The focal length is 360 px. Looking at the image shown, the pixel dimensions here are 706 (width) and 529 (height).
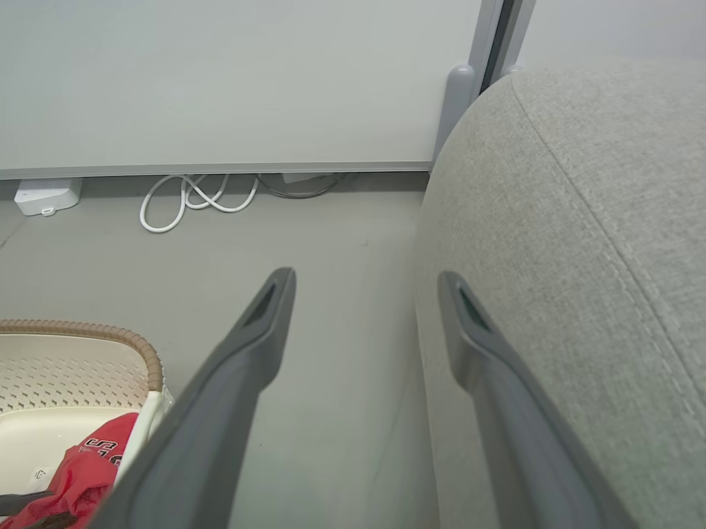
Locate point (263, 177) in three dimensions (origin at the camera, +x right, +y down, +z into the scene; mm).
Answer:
(-173, -169, 701)

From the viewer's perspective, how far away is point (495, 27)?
1.519 ft

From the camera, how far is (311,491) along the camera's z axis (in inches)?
14.52

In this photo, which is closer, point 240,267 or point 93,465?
point 93,465

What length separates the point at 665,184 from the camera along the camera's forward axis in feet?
0.467

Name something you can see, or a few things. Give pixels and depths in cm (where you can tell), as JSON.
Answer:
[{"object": "coiled white cable", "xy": [195, 198]}, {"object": "basket", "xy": [48, 367], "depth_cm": 35.0}, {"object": "small white box", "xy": [46, 197], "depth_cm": 62.7}, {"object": "clothing", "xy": [88, 463], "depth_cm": 28.3}, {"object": "seat", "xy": [637, 257], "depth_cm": 12.9}]

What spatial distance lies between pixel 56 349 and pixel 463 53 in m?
0.585

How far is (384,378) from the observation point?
1.470 ft

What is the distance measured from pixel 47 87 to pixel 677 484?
727 mm

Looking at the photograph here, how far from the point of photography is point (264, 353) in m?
0.084

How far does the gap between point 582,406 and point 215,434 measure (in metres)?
0.123

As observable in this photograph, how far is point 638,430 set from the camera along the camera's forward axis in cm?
10.5

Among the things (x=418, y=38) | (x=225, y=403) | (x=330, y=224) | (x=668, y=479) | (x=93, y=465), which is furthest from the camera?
(x=330, y=224)

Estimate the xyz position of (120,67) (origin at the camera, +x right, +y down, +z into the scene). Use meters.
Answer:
(-0.313, -0.266, 0.483)

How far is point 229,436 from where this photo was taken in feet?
0.223

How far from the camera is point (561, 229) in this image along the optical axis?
0.519 ft

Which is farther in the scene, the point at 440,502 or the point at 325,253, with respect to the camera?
the point at 325,253

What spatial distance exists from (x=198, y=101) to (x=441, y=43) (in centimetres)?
35.4
